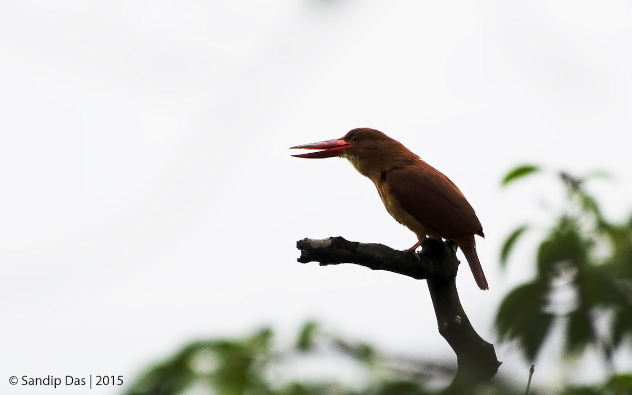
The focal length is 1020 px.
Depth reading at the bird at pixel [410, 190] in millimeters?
Approx. 968 millimeters

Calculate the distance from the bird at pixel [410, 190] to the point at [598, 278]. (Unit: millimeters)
Approx. 480 millimeters

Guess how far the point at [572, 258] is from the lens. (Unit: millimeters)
Approx. 499 millimeters

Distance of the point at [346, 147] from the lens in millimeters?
Approx. 1090 millimeters

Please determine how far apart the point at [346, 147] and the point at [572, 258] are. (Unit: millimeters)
Approx. 604 millimeters

